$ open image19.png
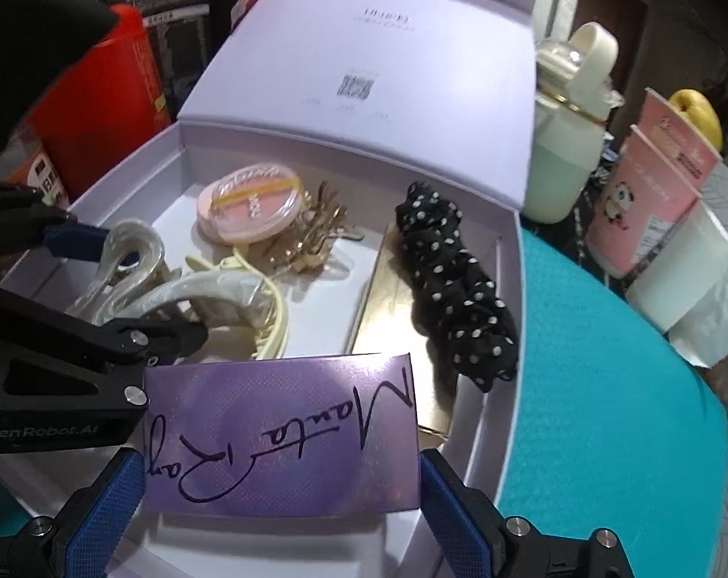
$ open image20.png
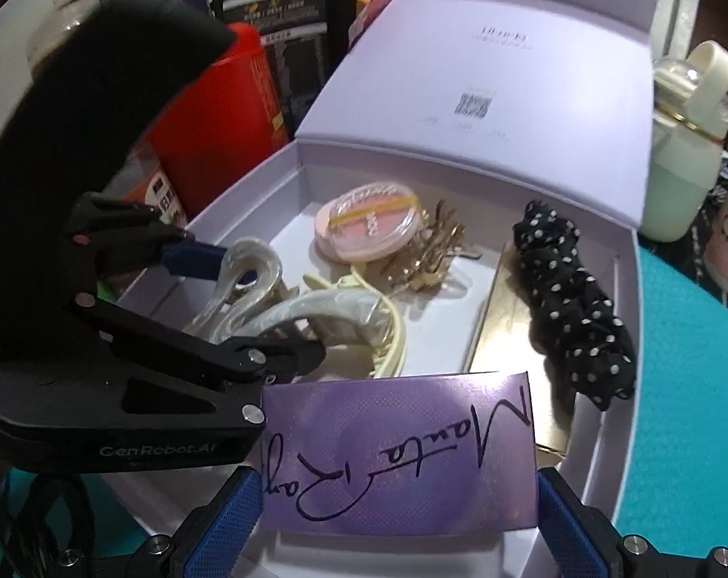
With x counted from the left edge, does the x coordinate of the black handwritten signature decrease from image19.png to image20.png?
No
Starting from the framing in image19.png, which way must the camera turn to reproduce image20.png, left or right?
Left
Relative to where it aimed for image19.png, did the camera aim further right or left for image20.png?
Left
